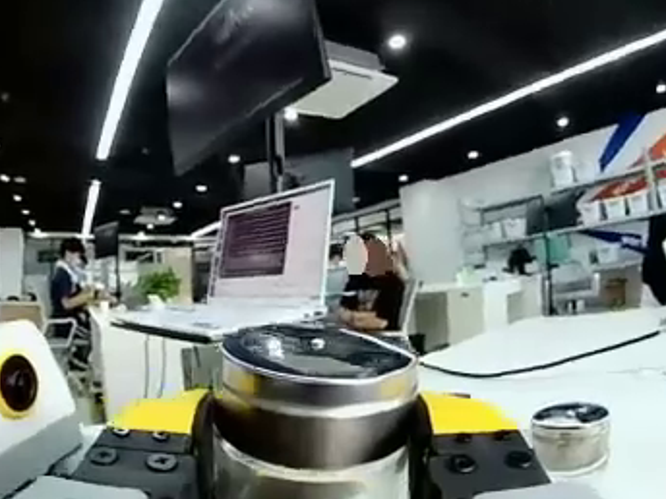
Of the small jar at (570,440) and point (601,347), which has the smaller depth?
small jar at (570,440)

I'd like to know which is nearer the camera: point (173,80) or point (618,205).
point (173,80)

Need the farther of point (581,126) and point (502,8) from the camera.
point (581,126)

